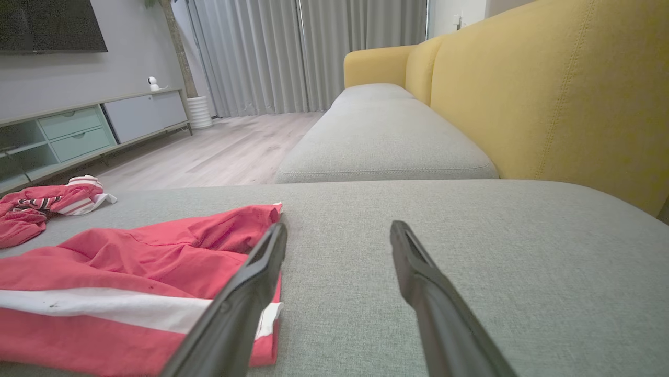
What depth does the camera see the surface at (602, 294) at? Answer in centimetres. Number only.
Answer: 20.3
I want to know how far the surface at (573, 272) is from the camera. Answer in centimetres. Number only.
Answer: 22.5
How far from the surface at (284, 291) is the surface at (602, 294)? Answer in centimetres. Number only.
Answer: 26.8
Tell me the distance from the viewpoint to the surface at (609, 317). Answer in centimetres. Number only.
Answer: 18.5
